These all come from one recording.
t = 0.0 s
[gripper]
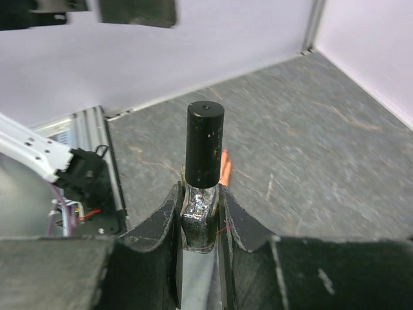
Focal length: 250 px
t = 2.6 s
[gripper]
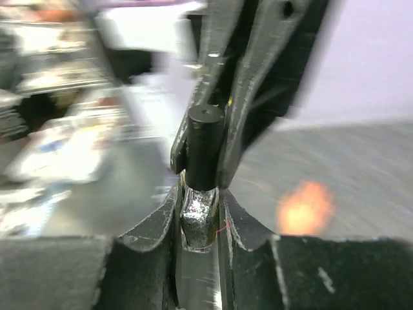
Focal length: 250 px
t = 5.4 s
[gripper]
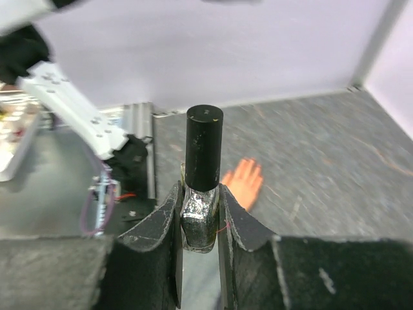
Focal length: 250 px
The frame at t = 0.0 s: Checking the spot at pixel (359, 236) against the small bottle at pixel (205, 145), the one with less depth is the small bottle at pixel (205, 145).
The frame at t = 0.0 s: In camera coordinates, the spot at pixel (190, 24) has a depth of 67 cm.
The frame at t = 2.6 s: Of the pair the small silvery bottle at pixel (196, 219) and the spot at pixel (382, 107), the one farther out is the spot at pixel (382, 107).
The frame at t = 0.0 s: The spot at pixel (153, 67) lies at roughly 73 cm from the camera.
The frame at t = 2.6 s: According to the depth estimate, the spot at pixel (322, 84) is 72 cm from the camera.
